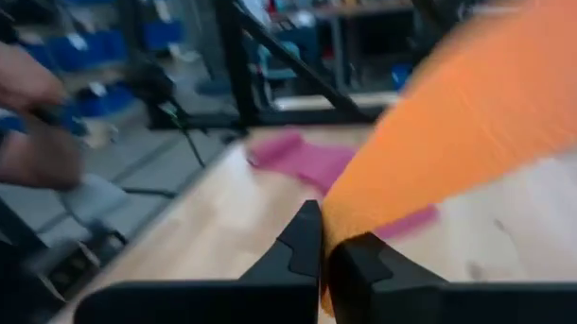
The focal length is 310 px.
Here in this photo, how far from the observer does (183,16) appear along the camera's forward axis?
11.202 feet

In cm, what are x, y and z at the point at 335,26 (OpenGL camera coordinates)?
(34.2, 98.8, -223.1)

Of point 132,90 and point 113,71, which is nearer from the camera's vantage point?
point 132,90

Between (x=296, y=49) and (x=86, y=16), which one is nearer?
(x=296, y=49)

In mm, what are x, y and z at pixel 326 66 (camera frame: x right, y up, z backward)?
(314, 782, -2508)

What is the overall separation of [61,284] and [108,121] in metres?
3.540

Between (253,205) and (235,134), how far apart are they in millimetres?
264

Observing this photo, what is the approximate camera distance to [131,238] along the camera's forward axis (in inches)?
14.85

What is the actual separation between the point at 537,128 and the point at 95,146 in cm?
374.9

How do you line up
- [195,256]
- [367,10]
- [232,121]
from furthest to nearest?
1. [367,10]
2. [232,121]
3. [195,256]

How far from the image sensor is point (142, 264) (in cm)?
33.3

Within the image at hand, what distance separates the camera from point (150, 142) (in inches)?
121.81

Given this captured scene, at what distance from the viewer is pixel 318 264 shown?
0.066 meters

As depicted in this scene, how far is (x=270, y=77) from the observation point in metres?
2.523

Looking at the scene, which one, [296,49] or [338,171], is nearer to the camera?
[338,171]

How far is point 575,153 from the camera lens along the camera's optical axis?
388 millimetres

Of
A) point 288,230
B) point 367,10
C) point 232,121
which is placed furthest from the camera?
point 367,10

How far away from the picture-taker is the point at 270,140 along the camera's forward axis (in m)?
0.511

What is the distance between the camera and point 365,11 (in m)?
2.077

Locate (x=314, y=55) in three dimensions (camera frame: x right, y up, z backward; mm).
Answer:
(193, 792, -2272)

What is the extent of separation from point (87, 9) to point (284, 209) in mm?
3574

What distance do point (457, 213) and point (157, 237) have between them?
346mm

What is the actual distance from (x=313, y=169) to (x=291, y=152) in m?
0.086
